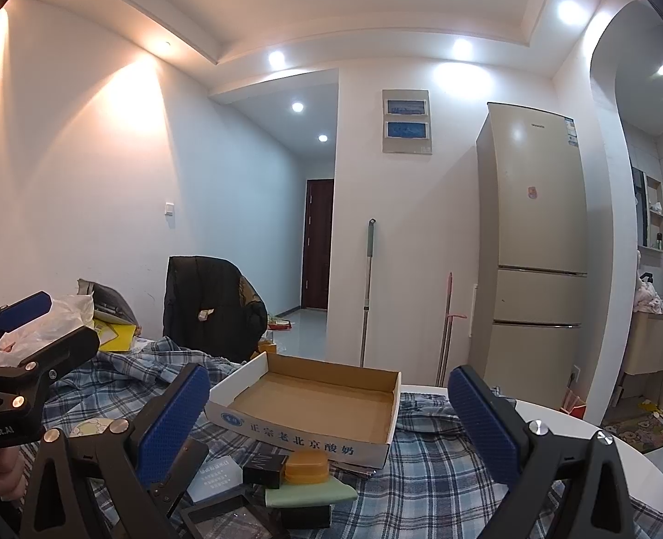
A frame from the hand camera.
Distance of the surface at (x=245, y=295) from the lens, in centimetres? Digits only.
158.5
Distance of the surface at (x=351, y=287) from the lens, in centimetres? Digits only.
179.3
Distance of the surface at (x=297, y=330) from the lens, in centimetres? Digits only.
339.5
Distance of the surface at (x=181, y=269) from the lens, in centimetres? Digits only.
148.3
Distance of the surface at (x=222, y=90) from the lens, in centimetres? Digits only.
206.8
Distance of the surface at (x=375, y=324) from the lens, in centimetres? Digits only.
174.8
